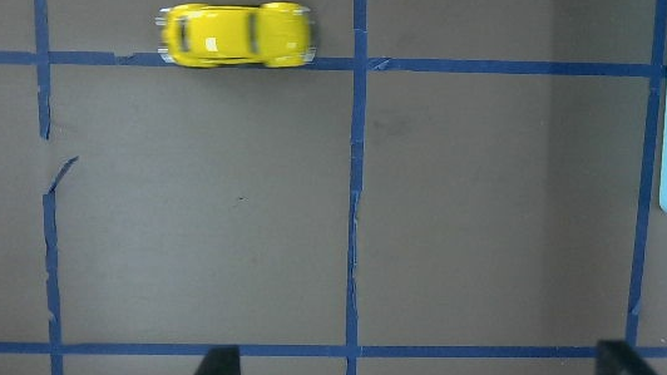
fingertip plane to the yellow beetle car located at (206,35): 278 mm
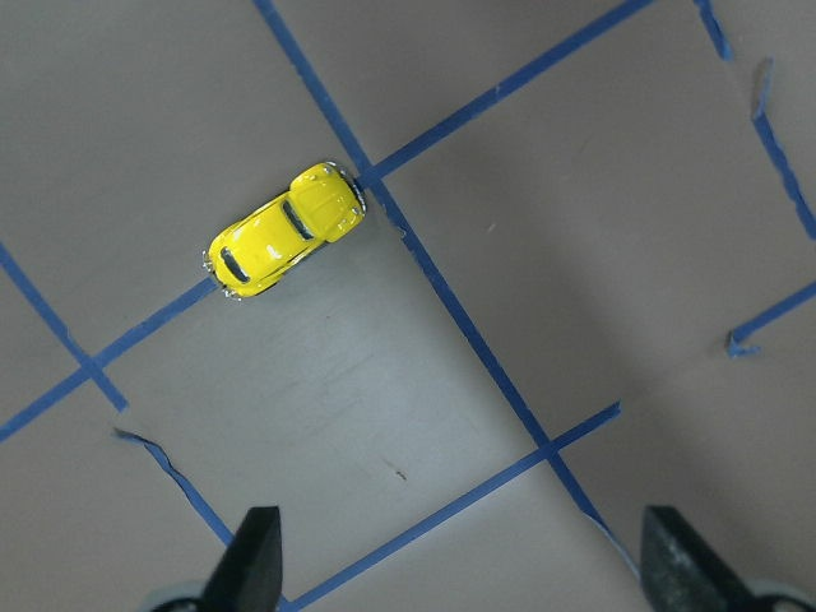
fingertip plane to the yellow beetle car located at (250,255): 203 mm
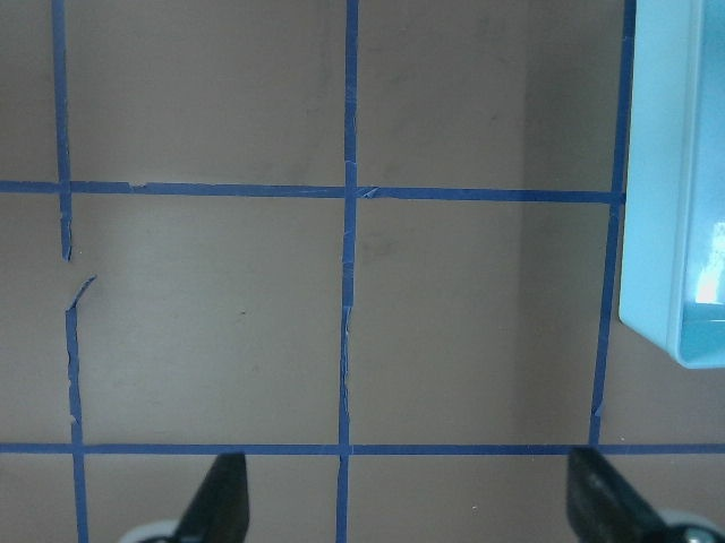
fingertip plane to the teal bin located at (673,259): 247 mm
